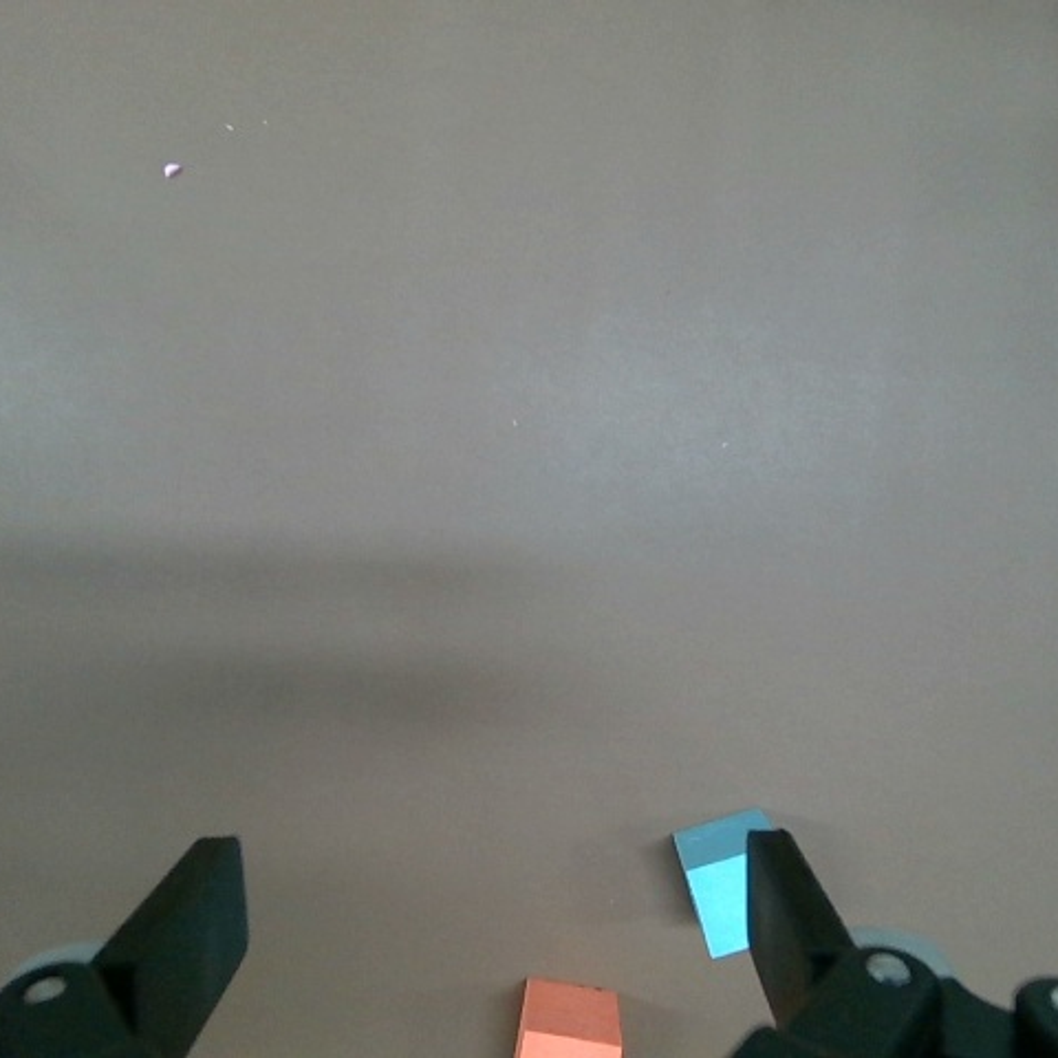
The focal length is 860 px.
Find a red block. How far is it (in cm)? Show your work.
Pixel: (565, 1019)
Edges: (521, 1018), (618, 1018)
Span in the image = 618 − 521 = 97 px
True span ≈ 6.4 cm
Depth = focal length × true span ÷ span in the image = 860 × 6.4 ÷ 97 = 56.7 cm
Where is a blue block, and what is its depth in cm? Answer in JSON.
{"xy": [713, 847], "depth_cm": 54.0}
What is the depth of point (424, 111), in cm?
54.0
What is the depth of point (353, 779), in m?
0.568
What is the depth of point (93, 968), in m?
0.108
